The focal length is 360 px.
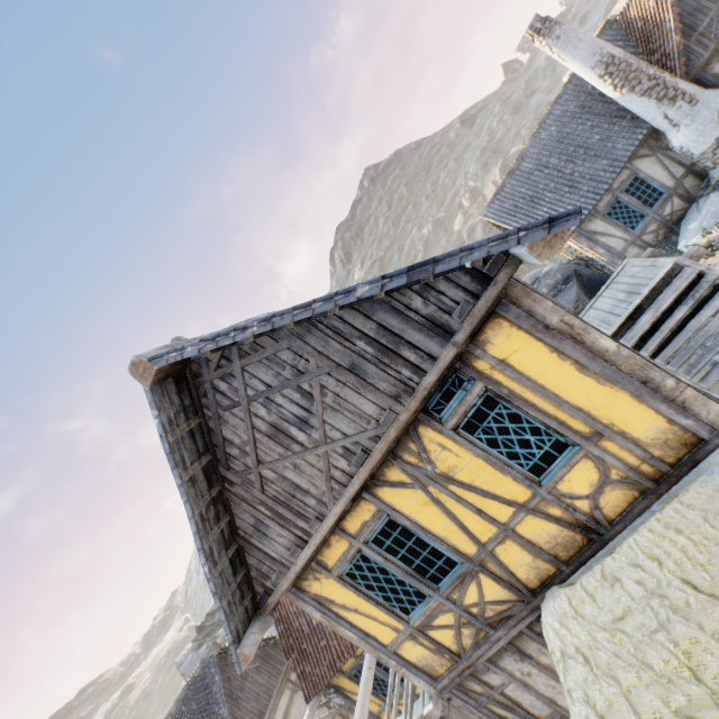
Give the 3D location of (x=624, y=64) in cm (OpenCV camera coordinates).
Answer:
(804, -897, 1093)

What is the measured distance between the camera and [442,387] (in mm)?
4410

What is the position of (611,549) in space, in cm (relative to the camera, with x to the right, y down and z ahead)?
(300, 227, 428)

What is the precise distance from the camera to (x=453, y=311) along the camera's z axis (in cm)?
390

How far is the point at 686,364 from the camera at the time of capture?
896 cm

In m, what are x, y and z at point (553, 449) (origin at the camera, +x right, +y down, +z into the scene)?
(2.33, 1.09, 4.33)

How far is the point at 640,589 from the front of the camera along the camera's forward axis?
363cm

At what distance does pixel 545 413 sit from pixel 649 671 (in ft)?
7.84

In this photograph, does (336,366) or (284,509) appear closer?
(336,366)

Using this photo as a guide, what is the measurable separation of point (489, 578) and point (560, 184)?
14131mm

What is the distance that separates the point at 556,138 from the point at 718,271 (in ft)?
35.7

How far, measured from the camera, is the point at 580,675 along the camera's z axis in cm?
369

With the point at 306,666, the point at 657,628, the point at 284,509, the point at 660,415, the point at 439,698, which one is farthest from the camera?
the point at 306,666

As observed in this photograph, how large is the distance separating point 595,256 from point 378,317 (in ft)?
44.3

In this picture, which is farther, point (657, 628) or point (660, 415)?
point (660, 415)

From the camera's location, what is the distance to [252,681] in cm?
1355

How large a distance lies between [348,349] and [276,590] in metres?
3.98

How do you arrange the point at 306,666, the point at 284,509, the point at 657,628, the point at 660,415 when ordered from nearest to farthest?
the point at 657,628 → the point at 660,415 → the point at 284,509 → the point at 306,666

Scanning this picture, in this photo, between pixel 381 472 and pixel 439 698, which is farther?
pixel 439 698

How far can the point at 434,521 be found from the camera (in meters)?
4.93

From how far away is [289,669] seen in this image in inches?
568

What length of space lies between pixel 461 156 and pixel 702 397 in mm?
90399

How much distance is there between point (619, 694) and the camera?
10.7 feet
